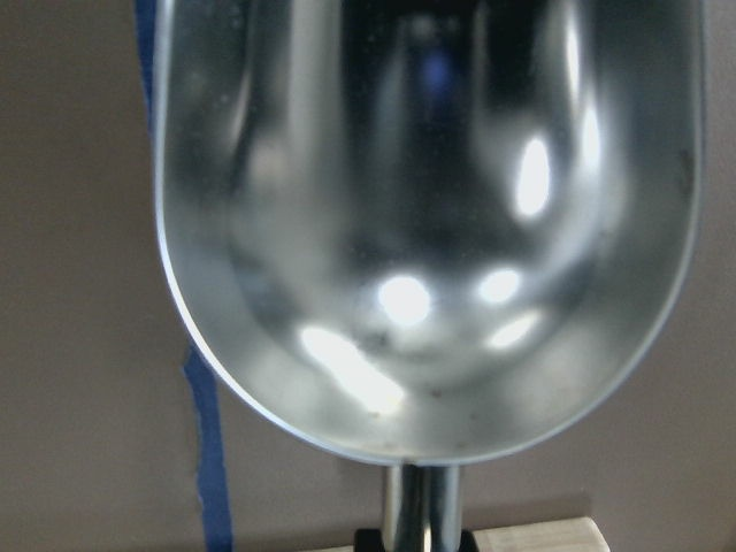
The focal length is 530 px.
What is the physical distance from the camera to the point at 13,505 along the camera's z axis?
0.177 meters

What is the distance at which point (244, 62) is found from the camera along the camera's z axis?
12.1 centimetres

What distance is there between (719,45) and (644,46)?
0.027 m

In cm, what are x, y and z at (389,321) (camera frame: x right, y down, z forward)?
(0.5, 1.2, 13.2)

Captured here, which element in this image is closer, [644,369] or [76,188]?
[76,188]

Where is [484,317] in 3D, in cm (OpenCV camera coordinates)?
(2.9, 1.1, 13.2)

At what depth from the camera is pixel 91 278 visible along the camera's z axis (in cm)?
14.8

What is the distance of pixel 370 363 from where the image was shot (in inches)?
5.01

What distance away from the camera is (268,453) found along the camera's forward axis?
0.177 metres

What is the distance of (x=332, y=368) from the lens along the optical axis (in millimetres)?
125

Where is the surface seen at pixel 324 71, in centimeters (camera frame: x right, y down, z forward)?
(-1.1, -4.8, 12.6)

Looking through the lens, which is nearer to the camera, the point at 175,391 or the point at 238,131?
the point at 238,131

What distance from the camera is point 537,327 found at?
0.131 meters

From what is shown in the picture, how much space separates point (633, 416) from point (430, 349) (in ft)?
0.325

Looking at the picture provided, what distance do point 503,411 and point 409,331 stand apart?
2.8 centimetres

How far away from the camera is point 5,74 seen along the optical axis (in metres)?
0.126

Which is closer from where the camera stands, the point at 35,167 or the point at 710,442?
the point at 35,167

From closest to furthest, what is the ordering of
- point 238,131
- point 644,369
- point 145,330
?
point 238,131, point 145,330, point 644,369

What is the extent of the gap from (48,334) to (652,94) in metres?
0.175

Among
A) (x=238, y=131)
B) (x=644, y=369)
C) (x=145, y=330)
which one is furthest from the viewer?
(x=644, y=369)

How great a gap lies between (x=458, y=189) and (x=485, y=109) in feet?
0.067

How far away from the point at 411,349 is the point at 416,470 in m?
0.029

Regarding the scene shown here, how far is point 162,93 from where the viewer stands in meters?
0.115
